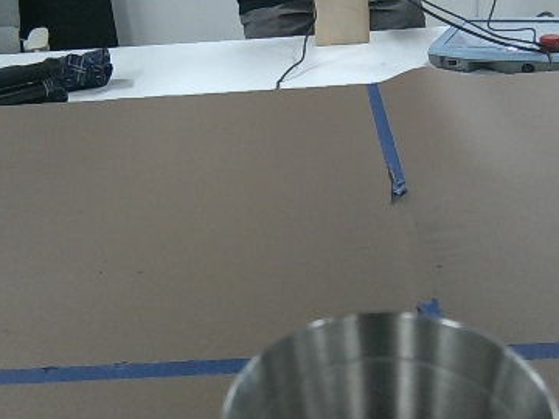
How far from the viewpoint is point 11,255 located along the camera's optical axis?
41.5 centimetres

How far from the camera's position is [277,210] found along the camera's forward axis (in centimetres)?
43.6

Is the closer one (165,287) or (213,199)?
(165,287)

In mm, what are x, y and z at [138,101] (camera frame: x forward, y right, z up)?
(663, -128, 99)

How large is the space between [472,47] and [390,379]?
950mm

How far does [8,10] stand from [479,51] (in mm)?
1732

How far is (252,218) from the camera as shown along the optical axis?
431 mm

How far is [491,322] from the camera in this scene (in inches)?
12.51

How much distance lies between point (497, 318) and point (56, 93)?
834mm

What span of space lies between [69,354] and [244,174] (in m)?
0.20

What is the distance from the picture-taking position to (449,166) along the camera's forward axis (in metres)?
0.47

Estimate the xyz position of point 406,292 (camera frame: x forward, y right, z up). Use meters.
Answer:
(0.344, 0.061, -0.040)

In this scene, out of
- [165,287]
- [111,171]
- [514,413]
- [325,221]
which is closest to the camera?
[514,413]

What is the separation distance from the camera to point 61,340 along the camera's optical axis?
1.099 ft

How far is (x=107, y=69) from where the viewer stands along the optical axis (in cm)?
111.2

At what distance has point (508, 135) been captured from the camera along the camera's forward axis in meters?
0.51

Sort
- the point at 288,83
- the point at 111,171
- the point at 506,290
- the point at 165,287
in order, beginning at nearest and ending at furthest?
the point at 506,290 < the point at 165,287 < the point at 111,171 < the point at 288,83

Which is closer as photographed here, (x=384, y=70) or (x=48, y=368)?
(x=48, y=368)

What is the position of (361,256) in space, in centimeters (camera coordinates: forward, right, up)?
(37.8, 4.3, -2.5)

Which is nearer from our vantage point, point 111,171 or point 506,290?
point 506,290

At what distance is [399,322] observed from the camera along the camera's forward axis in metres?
0.16

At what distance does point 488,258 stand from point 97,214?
23.8 cm

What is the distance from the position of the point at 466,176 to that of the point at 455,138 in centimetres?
6.7
